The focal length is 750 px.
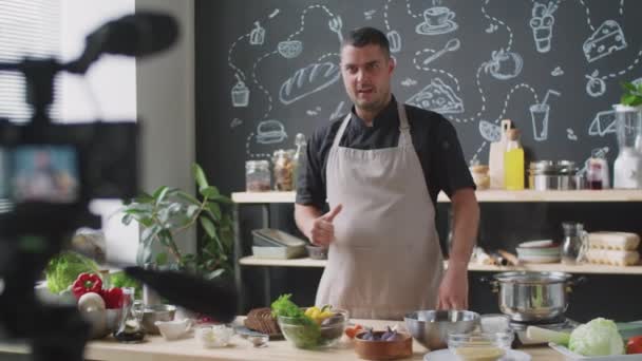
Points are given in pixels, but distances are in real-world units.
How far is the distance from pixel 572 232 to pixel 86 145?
12.5 ft

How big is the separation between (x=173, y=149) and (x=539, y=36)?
223cm

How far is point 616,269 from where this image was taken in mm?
3535

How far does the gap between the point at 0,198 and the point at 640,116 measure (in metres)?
3.81

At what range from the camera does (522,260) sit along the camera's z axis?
12.5 feet

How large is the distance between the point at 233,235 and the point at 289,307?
7.94 feet

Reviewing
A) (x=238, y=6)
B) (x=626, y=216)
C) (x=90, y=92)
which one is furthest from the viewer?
(x=238, y=6)

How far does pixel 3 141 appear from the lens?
0.23 metres

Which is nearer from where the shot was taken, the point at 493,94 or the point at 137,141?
the point at 137,141

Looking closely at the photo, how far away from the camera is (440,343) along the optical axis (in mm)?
2006

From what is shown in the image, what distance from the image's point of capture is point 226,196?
4.71 meters

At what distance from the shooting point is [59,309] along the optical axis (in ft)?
0.81

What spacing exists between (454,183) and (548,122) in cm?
157

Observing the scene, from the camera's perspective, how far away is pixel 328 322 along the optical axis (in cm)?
206

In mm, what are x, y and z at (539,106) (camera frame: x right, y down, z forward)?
(1171, -400, 4035)

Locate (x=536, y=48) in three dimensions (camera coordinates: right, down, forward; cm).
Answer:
(116, -71, 404)

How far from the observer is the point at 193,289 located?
26cm

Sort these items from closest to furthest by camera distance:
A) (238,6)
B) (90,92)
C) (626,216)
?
(90,92) → (626,216) → (238,6)

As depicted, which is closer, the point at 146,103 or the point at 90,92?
the point at 90,92

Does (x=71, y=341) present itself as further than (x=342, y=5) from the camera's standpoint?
No

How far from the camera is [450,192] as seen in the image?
8.87ft

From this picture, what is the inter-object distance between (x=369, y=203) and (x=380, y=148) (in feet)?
0.73

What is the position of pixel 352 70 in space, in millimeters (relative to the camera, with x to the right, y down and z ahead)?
(111, -394, 2686)
